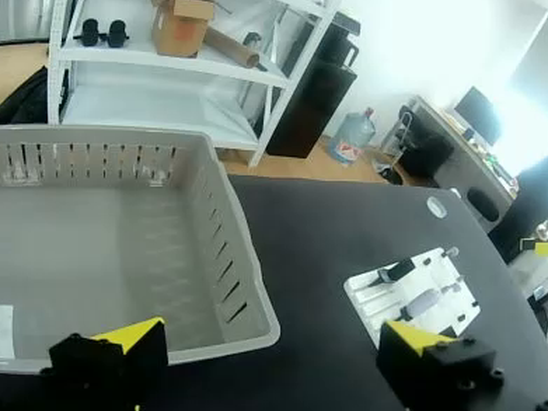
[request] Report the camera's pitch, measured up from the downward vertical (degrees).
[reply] Approx. 51°.
